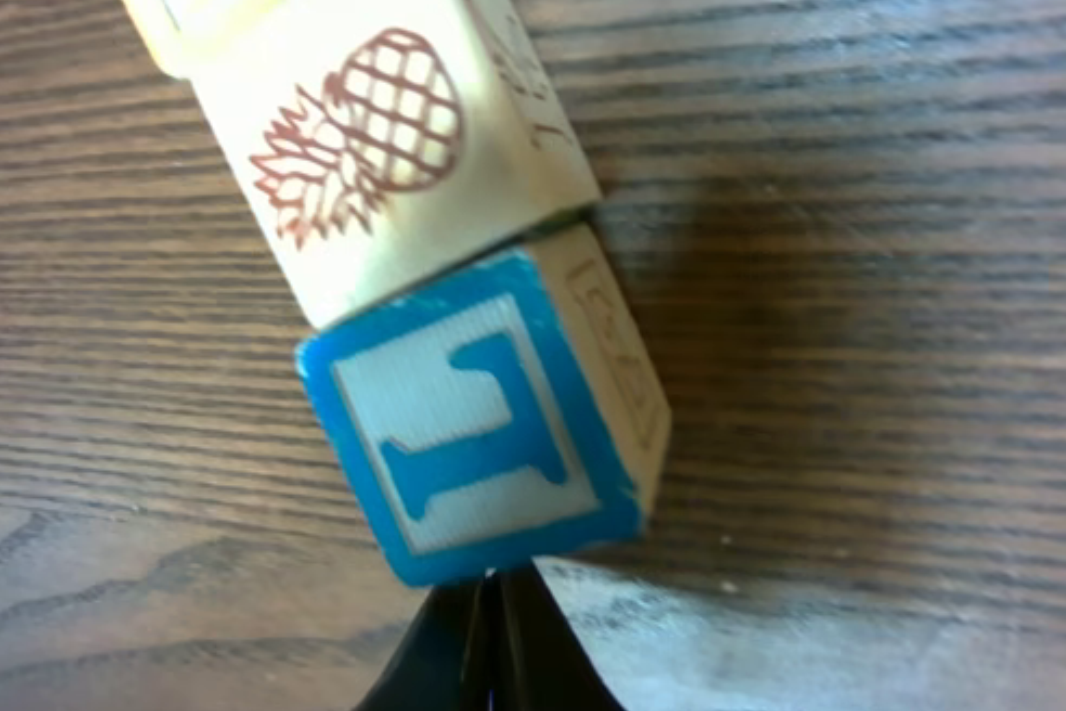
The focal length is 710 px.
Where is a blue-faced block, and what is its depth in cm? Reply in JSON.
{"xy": [486, 391], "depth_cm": 7.0}
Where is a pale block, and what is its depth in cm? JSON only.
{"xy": [386, 113], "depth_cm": 6.7}
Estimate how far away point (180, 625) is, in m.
0.134
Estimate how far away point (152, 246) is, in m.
0.117
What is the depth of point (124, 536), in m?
0.134
